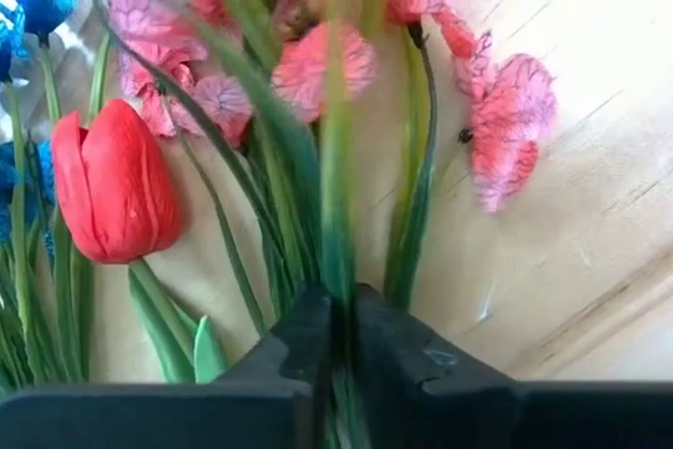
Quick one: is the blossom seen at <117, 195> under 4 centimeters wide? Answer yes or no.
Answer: yes
